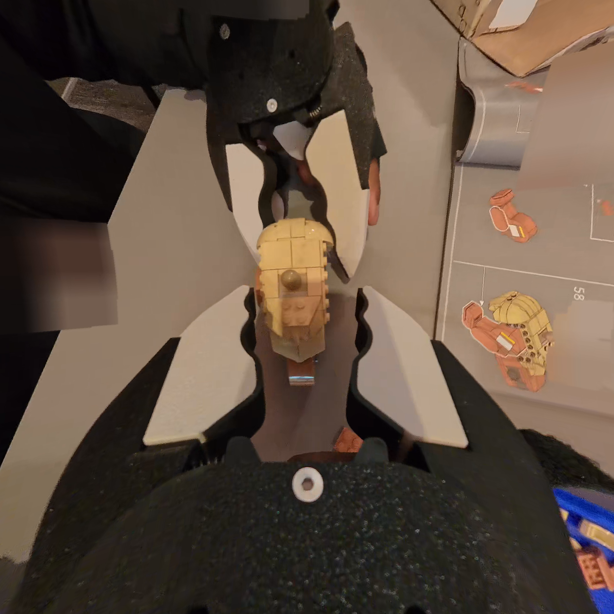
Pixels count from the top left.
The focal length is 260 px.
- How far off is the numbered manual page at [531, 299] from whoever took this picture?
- 19.4 cm
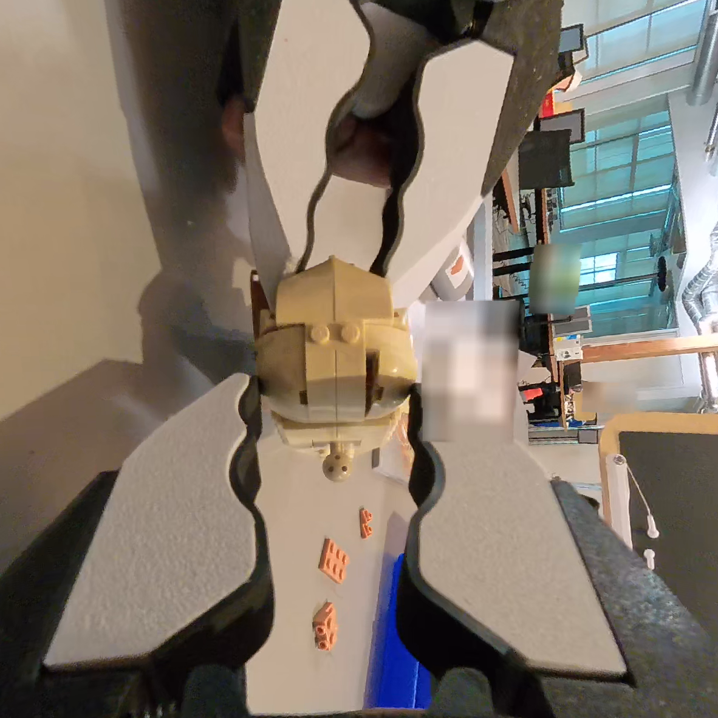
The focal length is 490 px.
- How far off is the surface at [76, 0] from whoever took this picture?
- 14.9 cm
